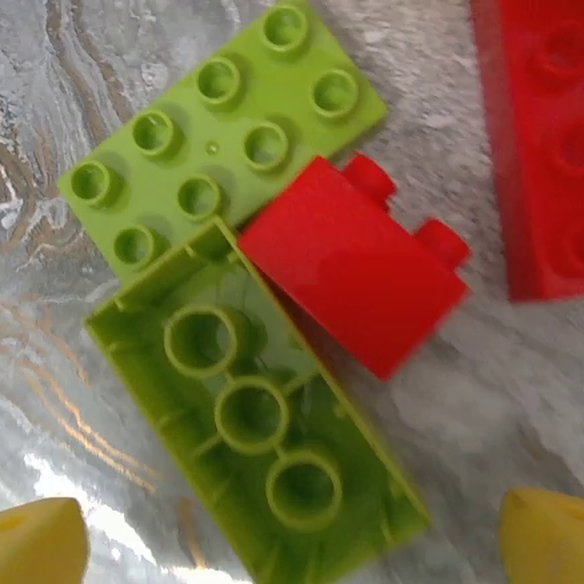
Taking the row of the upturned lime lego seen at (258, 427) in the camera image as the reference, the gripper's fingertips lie below it.
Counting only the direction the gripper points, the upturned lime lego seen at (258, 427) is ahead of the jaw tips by 1 cm.
